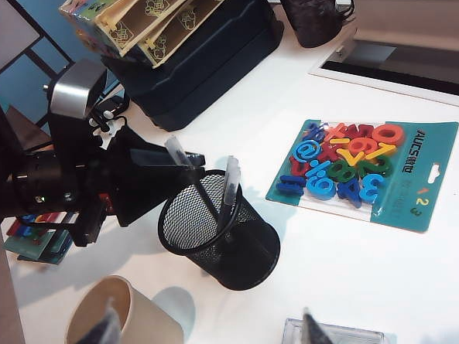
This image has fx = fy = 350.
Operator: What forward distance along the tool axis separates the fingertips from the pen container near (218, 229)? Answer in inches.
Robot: 7.5 inches
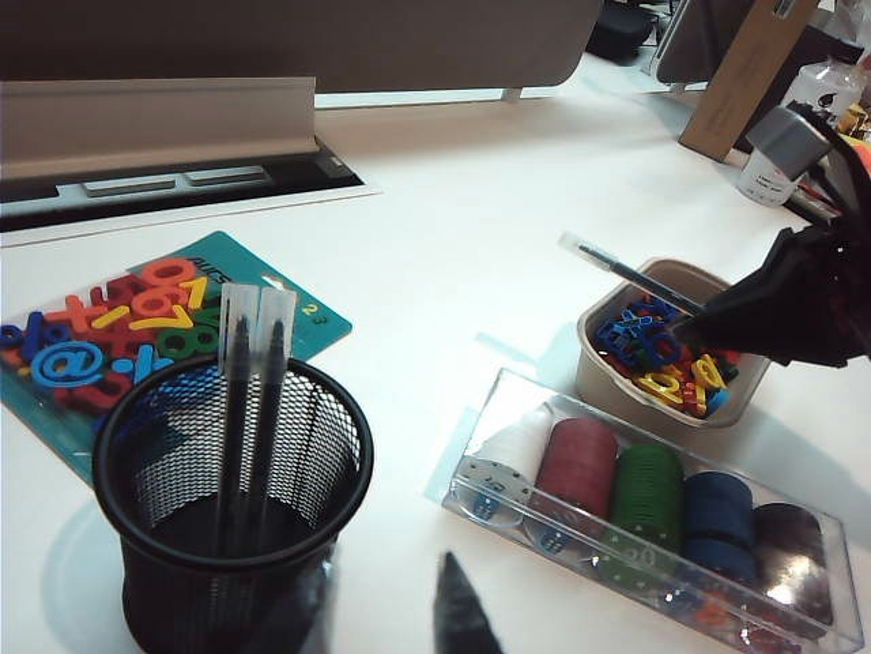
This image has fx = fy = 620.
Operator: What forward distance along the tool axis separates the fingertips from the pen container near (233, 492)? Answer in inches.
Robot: 4.4 inches
